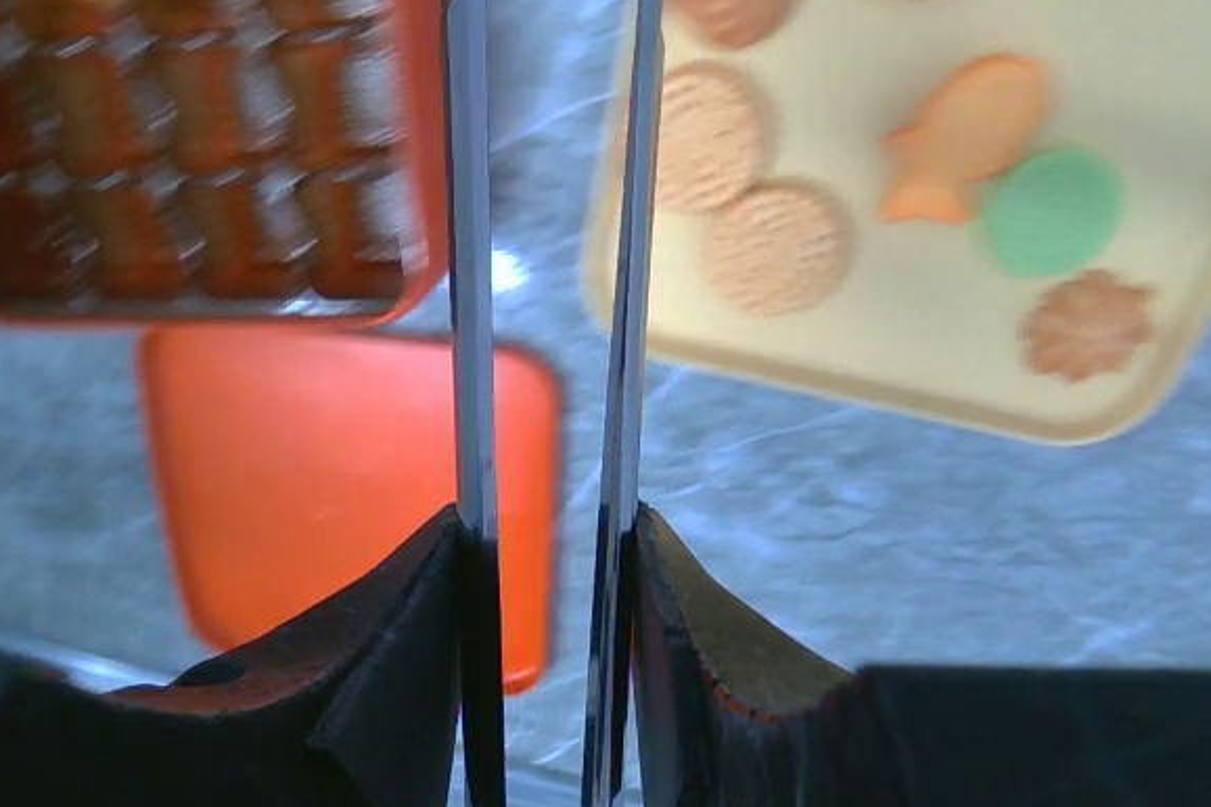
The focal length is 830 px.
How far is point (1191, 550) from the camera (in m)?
0.341
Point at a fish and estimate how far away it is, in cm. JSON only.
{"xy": [973, 128], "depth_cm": 26.5}
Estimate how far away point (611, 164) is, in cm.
30.2
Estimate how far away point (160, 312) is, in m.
0.294
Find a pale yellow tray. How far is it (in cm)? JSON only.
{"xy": [1122, 7], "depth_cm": 25.8}
